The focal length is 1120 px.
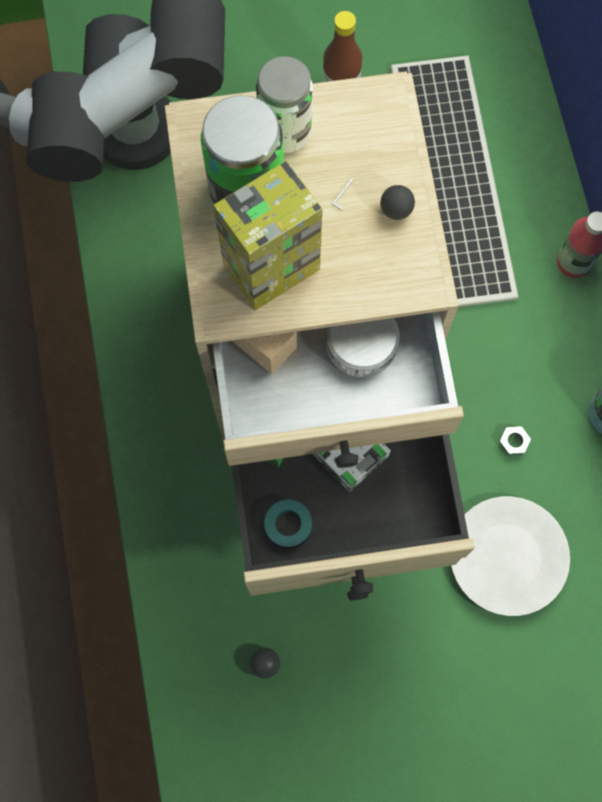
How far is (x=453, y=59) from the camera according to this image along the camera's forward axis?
184.8 cm

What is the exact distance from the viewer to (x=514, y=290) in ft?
5.685

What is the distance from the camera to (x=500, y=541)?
1.633 m

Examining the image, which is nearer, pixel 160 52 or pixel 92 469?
pixel 160 52

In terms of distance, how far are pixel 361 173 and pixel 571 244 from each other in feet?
1.640

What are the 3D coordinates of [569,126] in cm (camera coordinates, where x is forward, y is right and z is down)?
(180.5, 43.4, -44.4)

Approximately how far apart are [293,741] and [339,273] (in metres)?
0.687

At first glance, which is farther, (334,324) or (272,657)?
(272,657)

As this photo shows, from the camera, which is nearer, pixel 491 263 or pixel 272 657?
pixel 272 657

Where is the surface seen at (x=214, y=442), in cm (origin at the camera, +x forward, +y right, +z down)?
(167.9, -13.0, 6.2)

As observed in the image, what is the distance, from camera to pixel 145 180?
5.911 ft

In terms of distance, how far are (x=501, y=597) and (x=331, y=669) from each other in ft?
0.865

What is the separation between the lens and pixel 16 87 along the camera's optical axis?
8.781 ft

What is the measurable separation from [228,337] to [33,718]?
88.4cm

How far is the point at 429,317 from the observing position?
1303mm

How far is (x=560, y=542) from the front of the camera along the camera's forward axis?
1617mm

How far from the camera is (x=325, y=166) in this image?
1.305m
